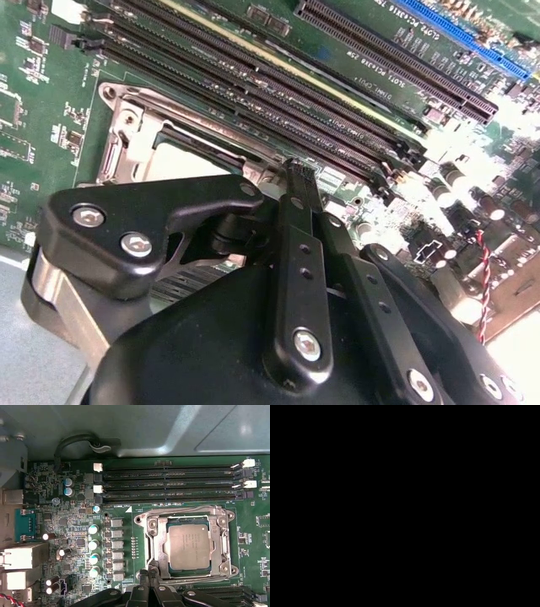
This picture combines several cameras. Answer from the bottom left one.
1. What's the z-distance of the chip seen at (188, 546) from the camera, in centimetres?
about 16.0 centimetres
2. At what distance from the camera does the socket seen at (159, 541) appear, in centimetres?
about 16.0 centimetres
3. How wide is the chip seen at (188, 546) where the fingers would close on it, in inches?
about 1.7 inches
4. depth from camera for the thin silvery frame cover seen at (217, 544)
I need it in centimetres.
about 16.2 centimetres
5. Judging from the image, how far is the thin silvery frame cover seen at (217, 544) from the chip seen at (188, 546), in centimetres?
about 2.9 centimetres
